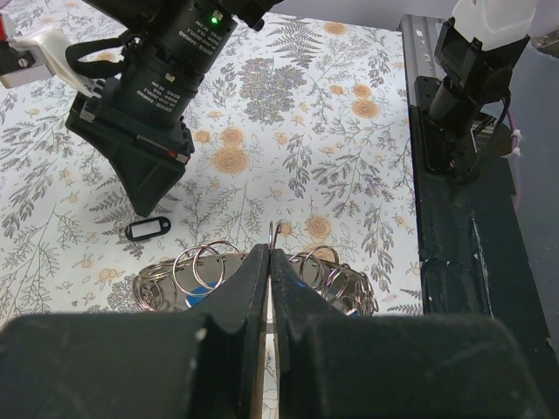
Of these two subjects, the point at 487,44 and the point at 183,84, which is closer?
the point at 183,84

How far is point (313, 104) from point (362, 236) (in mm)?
225

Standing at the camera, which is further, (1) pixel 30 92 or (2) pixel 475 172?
(1) pixel 30 92

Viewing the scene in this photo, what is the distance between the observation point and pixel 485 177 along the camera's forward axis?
0.446m

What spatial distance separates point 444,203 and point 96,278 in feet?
1.325

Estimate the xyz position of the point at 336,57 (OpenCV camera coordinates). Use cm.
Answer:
(10.8, -26.2, 57.4)

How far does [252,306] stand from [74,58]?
262mm

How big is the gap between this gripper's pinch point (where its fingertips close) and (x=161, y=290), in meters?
0.186

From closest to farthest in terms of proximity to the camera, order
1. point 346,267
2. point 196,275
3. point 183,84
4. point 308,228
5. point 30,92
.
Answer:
point 183,84
point 196,275
point 346,267
point 308,228
point 30,92

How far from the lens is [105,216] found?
383mm

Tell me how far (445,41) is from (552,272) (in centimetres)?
29.1

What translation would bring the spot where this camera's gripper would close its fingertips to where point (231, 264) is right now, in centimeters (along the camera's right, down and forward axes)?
(-3.9, 3.3, 19.1)

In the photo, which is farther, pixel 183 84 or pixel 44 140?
pixel 44 140

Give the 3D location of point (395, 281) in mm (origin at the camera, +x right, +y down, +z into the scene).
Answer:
(129, 73, 360)

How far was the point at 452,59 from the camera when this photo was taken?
40.0cm

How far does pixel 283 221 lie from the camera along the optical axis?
0.392 metres

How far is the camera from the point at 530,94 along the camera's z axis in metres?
0.550

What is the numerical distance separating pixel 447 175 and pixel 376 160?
0.094m

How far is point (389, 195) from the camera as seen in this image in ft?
1.384

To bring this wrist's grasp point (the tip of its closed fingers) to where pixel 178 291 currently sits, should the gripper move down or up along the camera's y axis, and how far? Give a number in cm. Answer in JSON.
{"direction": "down", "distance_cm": 5.2}

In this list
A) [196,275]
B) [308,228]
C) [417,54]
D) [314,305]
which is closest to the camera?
[314,305]

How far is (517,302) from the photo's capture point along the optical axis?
0.354 m

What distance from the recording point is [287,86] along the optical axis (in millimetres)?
523

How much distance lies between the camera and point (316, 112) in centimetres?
49.6

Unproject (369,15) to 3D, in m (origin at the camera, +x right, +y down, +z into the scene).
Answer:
(0.186, -0.381, 0.654)

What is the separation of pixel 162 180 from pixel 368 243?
0.228 meters

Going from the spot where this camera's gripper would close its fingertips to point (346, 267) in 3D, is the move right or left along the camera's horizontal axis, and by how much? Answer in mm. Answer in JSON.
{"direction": "right", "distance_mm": 78}
